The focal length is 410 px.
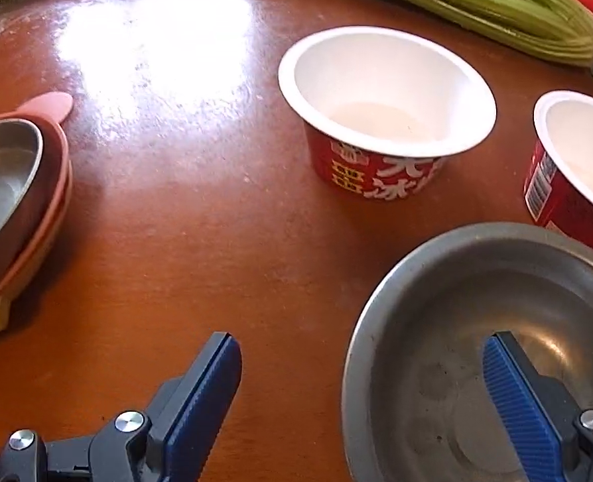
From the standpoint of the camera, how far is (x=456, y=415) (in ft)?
0.47

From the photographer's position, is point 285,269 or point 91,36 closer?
point 285,269

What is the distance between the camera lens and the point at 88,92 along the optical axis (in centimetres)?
25.8

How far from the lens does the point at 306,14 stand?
325 mm

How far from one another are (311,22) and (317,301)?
0.26 metres

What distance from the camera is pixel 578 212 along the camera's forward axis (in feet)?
0.54

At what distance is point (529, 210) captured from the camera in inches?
8.10

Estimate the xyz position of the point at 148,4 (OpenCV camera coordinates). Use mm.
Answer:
(-158, -230, 339)

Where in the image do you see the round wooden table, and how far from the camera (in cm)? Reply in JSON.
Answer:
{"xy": [158, 113], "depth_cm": 24.4}

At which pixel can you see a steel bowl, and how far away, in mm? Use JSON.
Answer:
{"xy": [442, 386], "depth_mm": 148}

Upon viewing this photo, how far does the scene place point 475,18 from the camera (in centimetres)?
31.2

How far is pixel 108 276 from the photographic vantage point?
18.1 cm

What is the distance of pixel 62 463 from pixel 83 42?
0.35m

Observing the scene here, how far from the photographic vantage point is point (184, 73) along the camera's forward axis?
0.27 m

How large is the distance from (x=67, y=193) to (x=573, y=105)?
0.924ft

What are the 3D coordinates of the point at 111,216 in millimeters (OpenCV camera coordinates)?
(-99, -12, 199)

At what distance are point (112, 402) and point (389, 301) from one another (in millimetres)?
120

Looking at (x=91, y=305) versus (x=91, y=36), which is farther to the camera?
(x=91, y=36)

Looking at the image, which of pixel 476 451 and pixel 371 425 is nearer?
pixel 371 425
